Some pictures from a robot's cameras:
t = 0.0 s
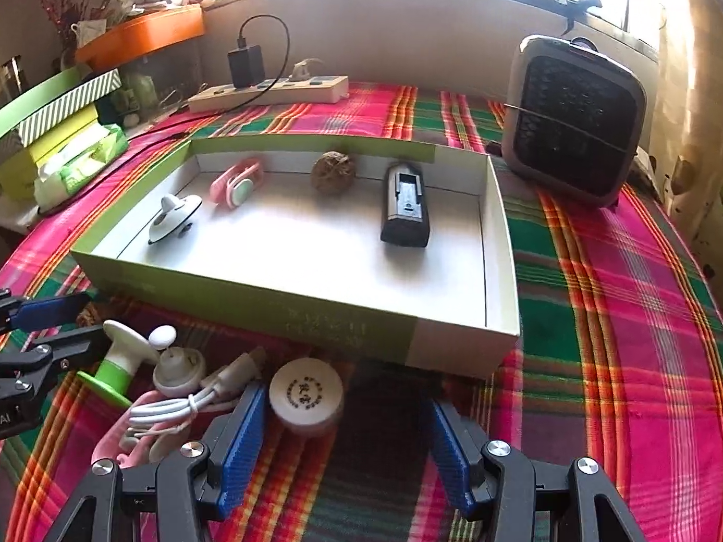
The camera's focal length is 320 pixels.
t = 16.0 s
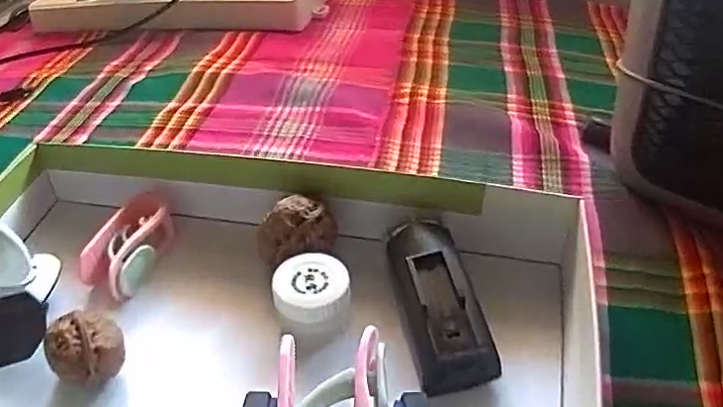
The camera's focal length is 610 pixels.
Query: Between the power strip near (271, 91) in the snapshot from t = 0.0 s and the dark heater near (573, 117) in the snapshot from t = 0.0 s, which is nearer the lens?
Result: the dark heater
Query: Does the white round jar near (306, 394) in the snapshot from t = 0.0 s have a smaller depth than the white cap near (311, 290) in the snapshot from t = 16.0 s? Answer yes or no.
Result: yes
